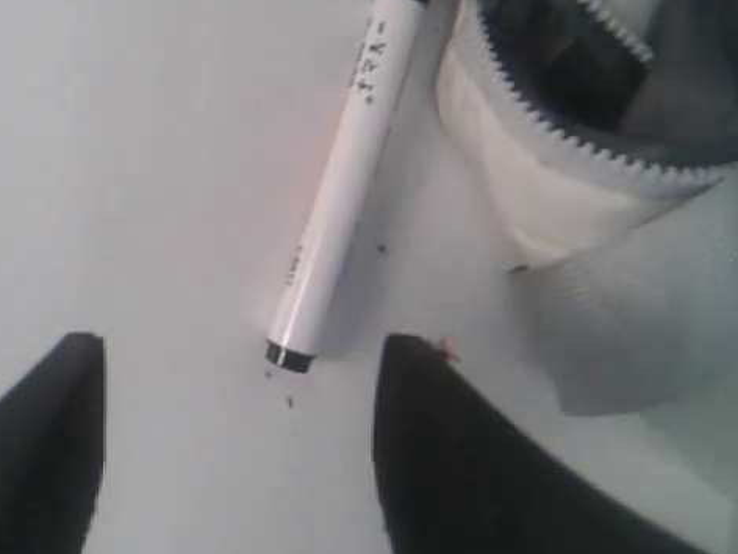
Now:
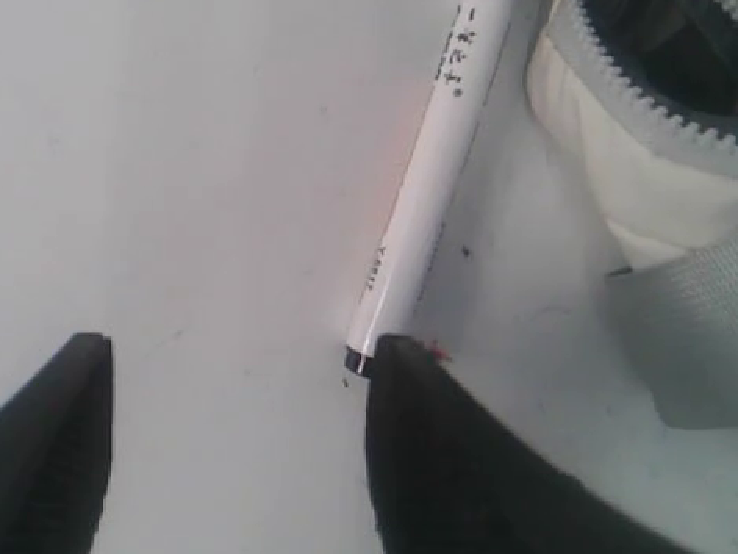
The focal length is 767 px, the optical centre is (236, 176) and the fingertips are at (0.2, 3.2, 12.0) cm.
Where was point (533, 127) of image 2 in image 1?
[441, 132]
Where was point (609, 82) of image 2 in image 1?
[502, 95]
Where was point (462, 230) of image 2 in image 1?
[376, 230]
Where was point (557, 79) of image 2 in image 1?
[460, 88]
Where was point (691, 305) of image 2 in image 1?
[580, 301]
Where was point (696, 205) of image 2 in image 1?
[579, 212]
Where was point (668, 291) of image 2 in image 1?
[562, 288]
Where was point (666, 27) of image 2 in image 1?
[559, 43]
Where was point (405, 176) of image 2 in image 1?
[322, 179]
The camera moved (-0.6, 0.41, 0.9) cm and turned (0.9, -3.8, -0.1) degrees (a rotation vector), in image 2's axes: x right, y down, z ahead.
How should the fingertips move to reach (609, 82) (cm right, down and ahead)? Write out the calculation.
Same point in image 1: (502, 95)
Lens distortion: too large to triangulate
Depth ≈ 16.7 cm
Right of the camera = (x - centre x) × depth / focal length = (609 - 236) × 16.7 / 767 = 8.1 cm
Down from the camera = (y - centre y) × depth / focal length = (82 - 176) × 16.7 / 767 = -2.0 cm
Offset = (right, down, depth) - fingertips = (8.1, -2.0, 16.7) - (0.2, 3.2, 12.0) = (7.9, -5.2, 4.7) cm
Would closing now pinch that exact spot? no
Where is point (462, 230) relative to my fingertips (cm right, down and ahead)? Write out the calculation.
Same point in image 1: (376, 230)
Lens distortion: small
Without the rotation = (376, 230) rotated by (-0.9, 3.8, 0.1) degrees = (429, 243)
Shift in x = 429 - 462 = -33 px
Pixels from centre = 429 - 236 = 193 px
Depth = (focal length × move right - pixels from centre × move ahead) / shift = (767 × (-0.6) - 193 × 0.9) / (-33) = (-460.2 - 173.7) / (-33) = -633.9 / (-33) = 19.2 cm
Right of the camera = (x - centre x) × depth / focal length = (462 - 236) × 19.2 / 767 = 5.7 cm
Down from the camera = (y - centre y) × depth / focal length = (230 - 176) × 19.2 / 767 = 1.4 cm
Offset = (right, down, depth) - fingertips = (5.7, 1.4, 19.2) - (0.2, 3.2, 12.0) = (5.5, -1.8, 7.2) cm
Would closing now pinch that exact spot? no
